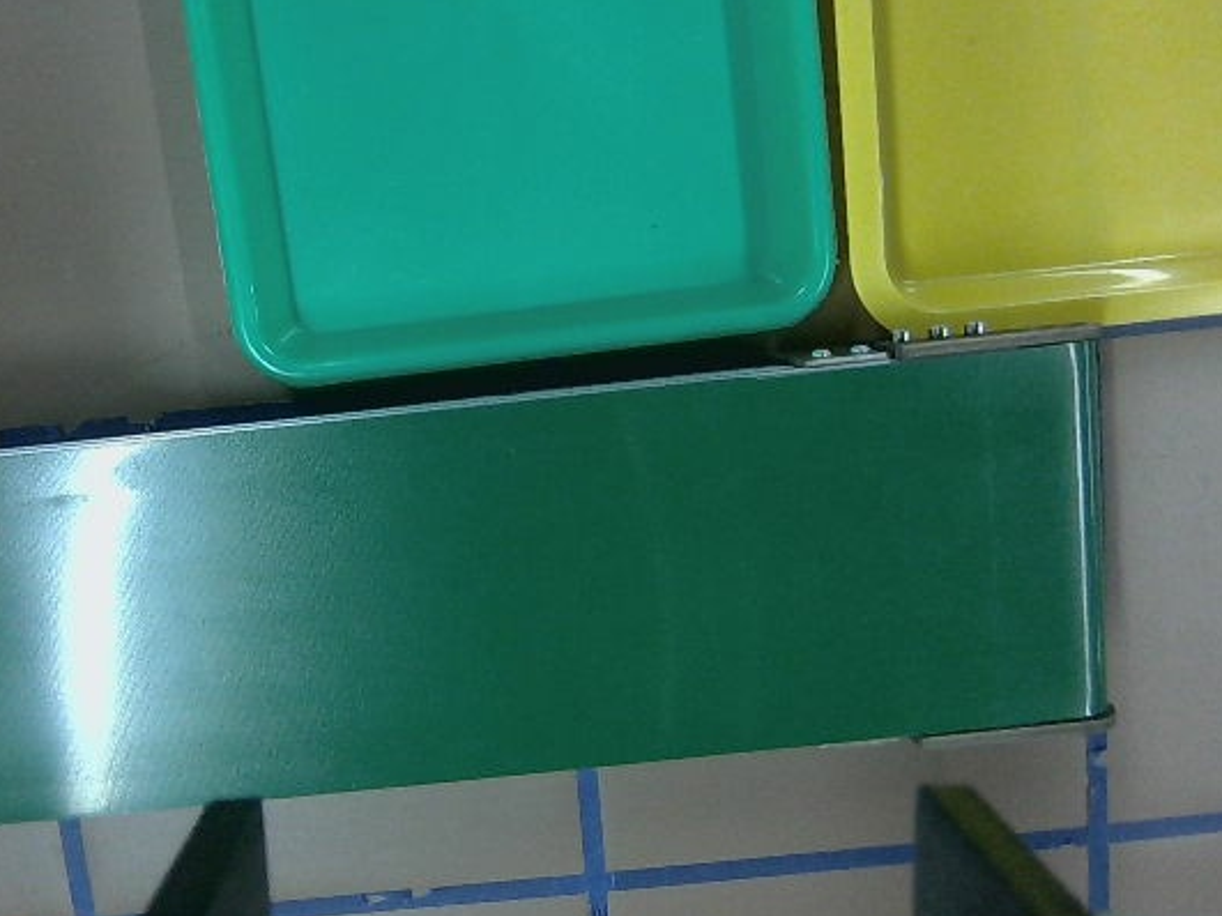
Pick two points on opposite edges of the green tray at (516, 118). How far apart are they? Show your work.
True size: about 24.9 cm
Edges: (206, 134), (819, 83)
Size in the image = sqrt((819 - 206)^2 + (134 - 83)^2) = 615 px
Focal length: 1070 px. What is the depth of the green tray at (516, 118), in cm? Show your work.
Distance from the camera = focal length * true size / size in the image = 1070 * 24.9 / 615 = 43.3 cm
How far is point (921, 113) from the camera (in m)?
0.456
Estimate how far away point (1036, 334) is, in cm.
40.0
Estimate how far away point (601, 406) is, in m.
0.406
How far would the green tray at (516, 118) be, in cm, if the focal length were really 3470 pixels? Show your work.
Distance from the camera = focal length * true size / size in the image = 3470 * 24.9 / 615 = 140.5 cm
